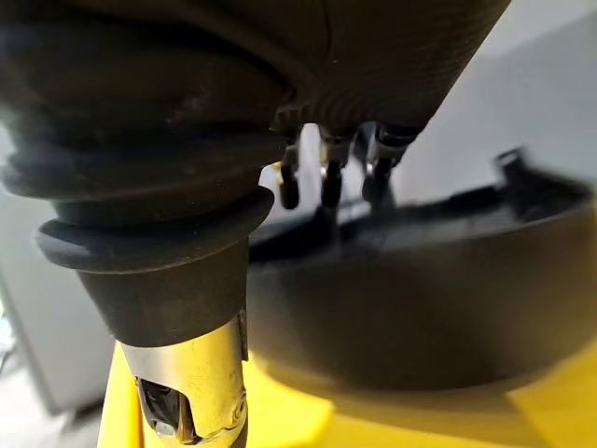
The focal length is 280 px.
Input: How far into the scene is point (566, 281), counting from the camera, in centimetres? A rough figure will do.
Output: 12 centimetres.
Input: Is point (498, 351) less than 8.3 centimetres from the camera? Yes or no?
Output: No.
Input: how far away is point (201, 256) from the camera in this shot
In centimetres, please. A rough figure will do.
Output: 6 centimetres.
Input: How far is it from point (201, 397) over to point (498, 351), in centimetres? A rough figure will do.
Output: 14 centimetres.
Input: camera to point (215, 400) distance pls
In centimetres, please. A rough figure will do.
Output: 9 centimetres.
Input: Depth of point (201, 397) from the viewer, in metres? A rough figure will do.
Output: 0.09 metres.
